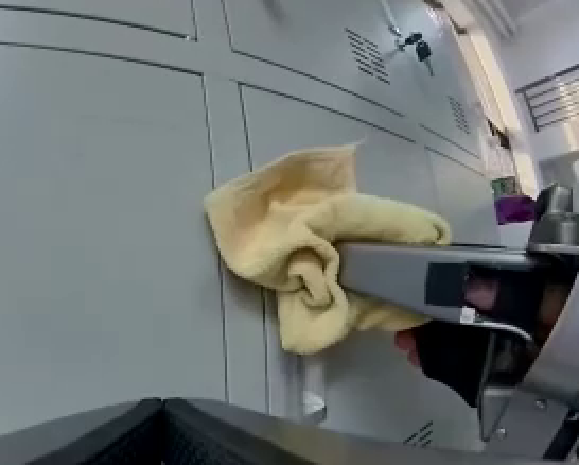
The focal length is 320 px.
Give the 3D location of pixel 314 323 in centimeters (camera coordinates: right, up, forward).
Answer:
(1.6, -5.2, 18.9)

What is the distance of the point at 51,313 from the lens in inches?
4.65

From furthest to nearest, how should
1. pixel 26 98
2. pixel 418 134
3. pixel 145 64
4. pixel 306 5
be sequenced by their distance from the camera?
pixel 418 134 → pixel 306 5 → pixel 145 64 → pixel 26 98

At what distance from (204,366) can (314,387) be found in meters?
0.10

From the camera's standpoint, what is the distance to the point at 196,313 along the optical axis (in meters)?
0.17

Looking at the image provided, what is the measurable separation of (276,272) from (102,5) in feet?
0.69

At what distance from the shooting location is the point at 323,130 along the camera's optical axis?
28.5 cm

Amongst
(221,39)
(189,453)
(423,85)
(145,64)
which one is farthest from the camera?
(423,85)

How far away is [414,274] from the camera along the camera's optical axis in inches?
6.12

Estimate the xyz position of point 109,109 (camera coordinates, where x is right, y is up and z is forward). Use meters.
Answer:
(-0.097, 0.073, 0.156)

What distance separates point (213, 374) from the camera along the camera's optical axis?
0.17m

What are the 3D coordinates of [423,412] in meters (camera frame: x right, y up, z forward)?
(0.156, -0.187, 0.337)

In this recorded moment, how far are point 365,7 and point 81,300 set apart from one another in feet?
1.70

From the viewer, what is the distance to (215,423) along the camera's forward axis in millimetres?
86

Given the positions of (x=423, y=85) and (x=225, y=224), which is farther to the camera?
(x=423, y=85)

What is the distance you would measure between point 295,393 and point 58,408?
15.5 centimetres

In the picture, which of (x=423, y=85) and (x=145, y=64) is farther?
(x=423, y=85)

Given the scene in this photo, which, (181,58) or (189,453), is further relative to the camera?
(181,58)

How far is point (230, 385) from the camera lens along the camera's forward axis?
0.18 m

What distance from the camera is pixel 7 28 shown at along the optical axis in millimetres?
119

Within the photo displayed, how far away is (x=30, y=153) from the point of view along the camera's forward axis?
0.12 m

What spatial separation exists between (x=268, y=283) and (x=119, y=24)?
19.4cm

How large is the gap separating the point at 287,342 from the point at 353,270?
0.06 m
